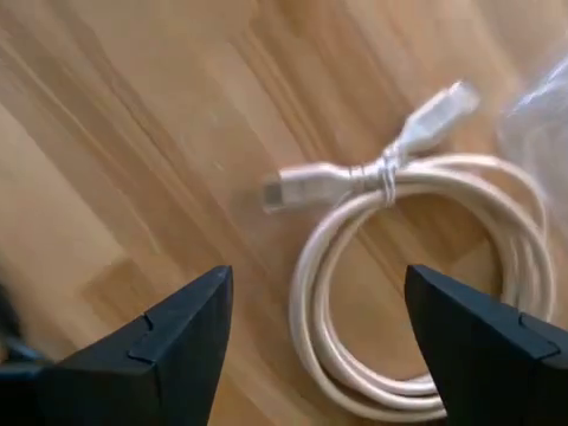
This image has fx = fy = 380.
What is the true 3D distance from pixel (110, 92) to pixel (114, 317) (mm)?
112 millimeters

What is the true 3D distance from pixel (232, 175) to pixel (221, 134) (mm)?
21 millimeters

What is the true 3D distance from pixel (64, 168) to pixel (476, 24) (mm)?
223 millimeters

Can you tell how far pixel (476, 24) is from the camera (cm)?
20.1 centimeters

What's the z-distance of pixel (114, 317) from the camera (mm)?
196 millimeters

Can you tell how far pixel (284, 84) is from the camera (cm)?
19.2 centimeters

